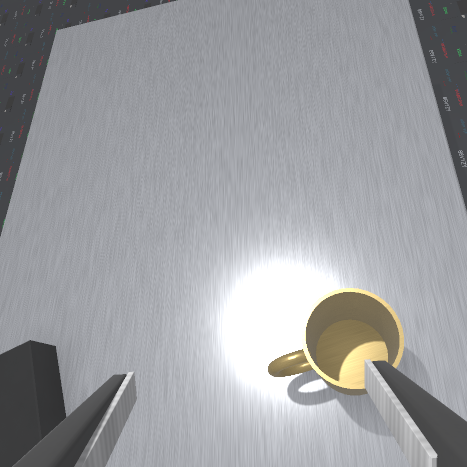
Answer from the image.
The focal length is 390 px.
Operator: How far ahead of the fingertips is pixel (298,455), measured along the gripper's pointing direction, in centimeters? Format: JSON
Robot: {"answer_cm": 22.0}
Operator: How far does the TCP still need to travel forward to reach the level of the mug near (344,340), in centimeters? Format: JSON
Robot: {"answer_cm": 26.1}
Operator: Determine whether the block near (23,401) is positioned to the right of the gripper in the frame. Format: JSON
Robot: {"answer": false}
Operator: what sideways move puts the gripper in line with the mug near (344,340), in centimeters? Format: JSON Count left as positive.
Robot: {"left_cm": -9.7}
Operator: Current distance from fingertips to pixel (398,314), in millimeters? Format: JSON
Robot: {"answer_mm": 315}
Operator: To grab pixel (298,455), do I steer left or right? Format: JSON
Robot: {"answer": "right"}
